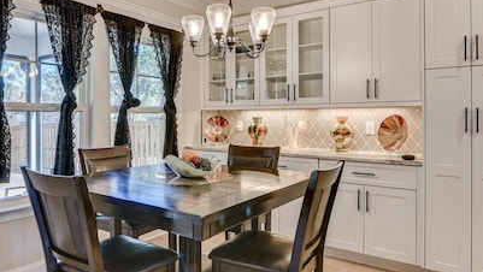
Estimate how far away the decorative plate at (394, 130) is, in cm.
348.4
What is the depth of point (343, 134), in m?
3.664
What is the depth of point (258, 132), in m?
4.242
